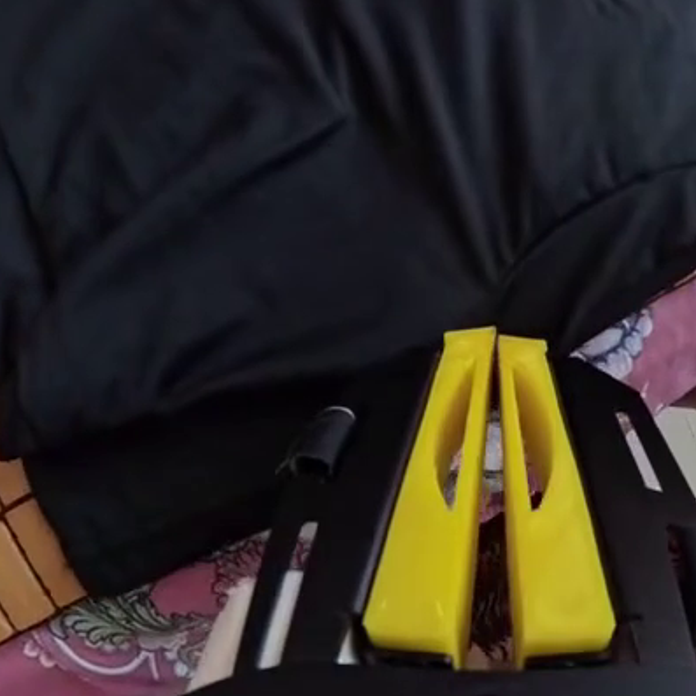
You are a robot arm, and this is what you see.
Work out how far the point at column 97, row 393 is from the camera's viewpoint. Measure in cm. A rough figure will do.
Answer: I'd estimate 15 cm.
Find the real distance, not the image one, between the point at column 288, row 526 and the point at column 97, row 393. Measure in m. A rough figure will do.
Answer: It's about 0.10 m.
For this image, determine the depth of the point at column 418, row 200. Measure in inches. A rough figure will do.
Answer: Roughly 6 in from the viewpoint.
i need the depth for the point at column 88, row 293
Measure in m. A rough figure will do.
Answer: Maybe 0.16 m.
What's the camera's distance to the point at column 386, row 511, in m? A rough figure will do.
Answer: Its depth is about 0.08 m.
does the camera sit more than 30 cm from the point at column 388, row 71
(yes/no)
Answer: No
